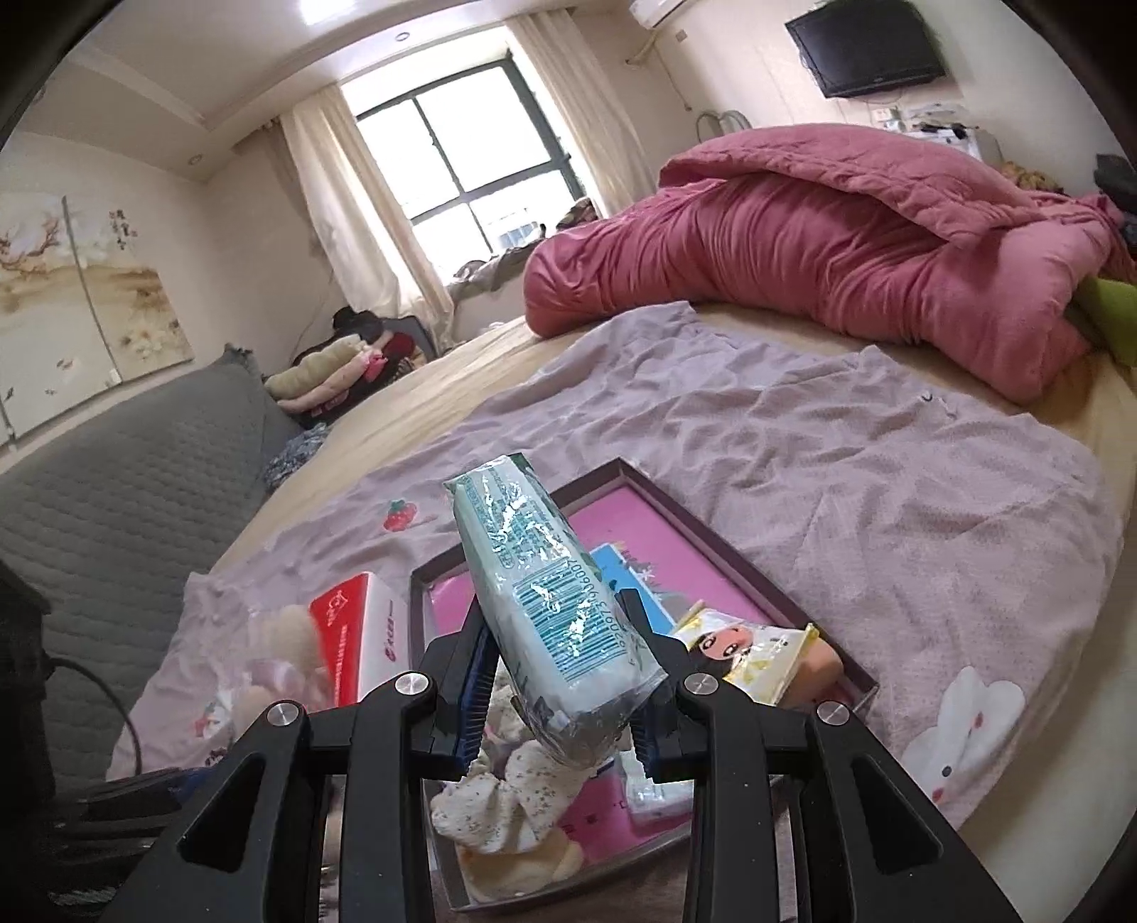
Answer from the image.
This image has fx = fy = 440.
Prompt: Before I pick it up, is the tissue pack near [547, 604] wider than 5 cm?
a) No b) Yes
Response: a)

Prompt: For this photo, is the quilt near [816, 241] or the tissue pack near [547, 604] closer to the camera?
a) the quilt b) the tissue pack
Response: b)

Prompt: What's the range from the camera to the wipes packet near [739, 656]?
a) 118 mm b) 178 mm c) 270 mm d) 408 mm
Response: b)

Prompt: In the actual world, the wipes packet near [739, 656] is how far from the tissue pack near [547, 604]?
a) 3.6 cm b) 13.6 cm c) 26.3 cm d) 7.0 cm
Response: b)

